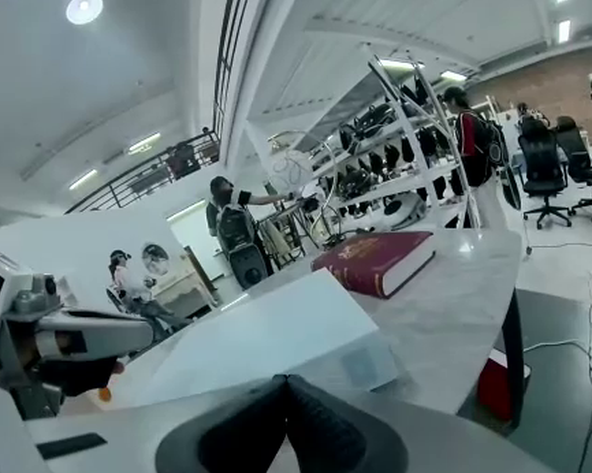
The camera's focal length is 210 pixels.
I need to know which of point (320, 129) and point (189, 110) is farther from the camera. Looks like point (189, 110).
is point (145, 220) further away than 1 m from cam
(Y/N) Y.
the depth at point (205, 179)? Close to 4.94 m.
